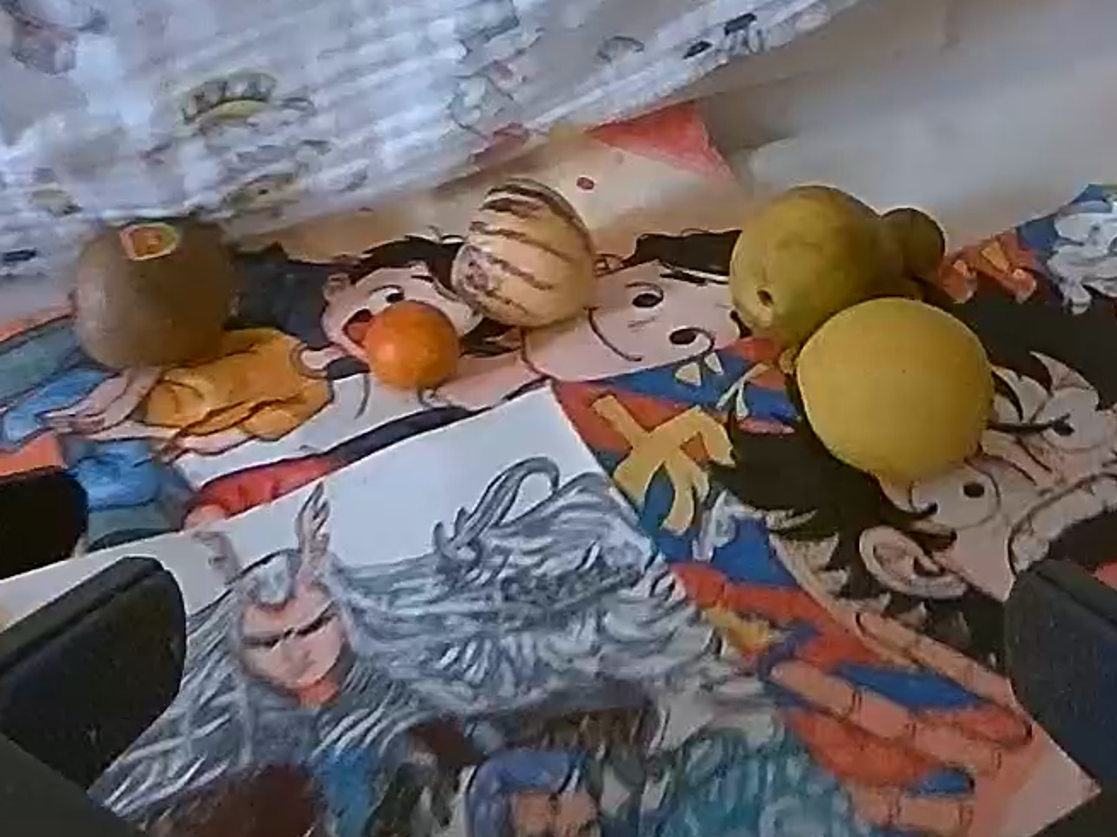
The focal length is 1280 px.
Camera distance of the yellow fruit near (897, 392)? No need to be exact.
38 cm.
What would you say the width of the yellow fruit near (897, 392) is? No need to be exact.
6 cm.
